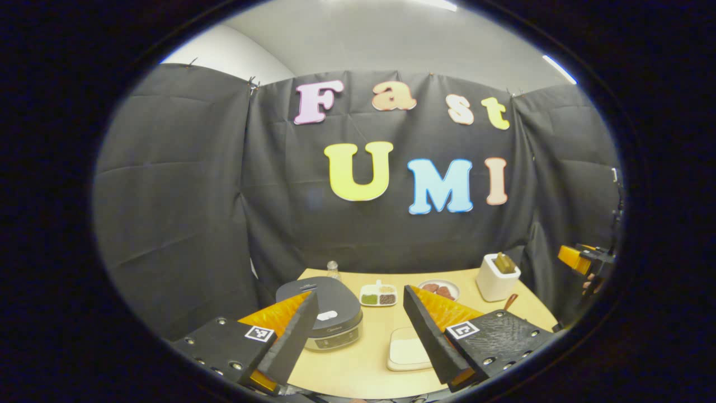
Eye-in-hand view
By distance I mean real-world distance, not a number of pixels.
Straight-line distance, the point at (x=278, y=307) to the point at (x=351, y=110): 99.0 centimeters.
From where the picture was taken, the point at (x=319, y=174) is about 89.8 centimeters away.
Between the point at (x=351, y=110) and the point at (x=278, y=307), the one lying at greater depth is the point at (x=351, y=110).
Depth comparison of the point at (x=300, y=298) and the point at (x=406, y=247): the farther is the point at (x=406, y=247).
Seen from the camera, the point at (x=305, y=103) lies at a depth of 83.9 centimeters.
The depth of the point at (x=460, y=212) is 86.0 centimeters.
